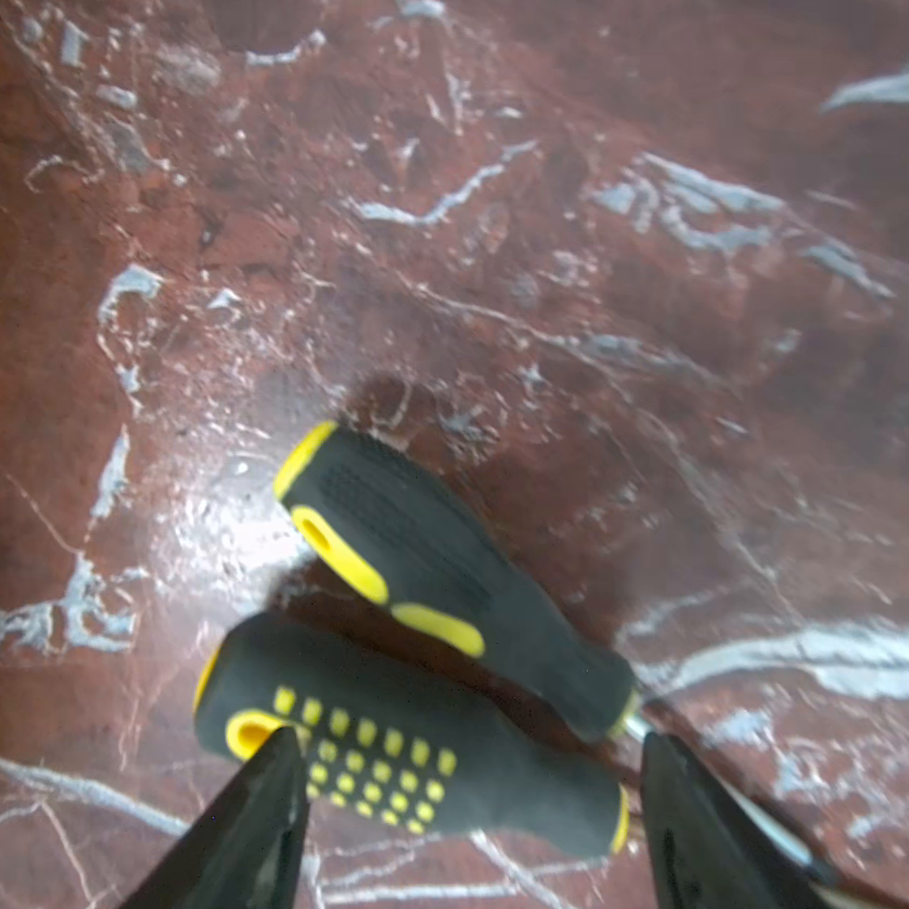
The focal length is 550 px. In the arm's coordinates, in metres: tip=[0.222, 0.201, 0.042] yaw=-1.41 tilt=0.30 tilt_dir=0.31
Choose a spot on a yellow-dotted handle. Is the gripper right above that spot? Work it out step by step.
Yellow-dotted handle: at (407, 765)
Spot straight below the gripper: (479, 687)
Gap right in the image: about -0.014 m
Gap up in the image: about -0.010 m
Image right, in the arm's axes = (cos(yaw), sin(yaw)) = (cos(-1.41), sin(-1.41)) = (0.160, -0.987)
Image up, in the arm's axes = (-sin(yaw), cos(yaw)) = (0.987, 0.160)
Move = gap right * image right + gap up * image up = -0.014 * (0.160, -0.987) + (-0.010) * (0.987, 0.160) = (-0.012, 0.012) m
Target = tip + move = (0.222, 0.201) + (-0.012, 0.012) = (0.210, 0.213) m
Length of the move = sqrt((-0.012)^2 + 0.012^2) = 0.017 m
Lined up (within 0.02 m)? 0.017 < 0.02, so yes
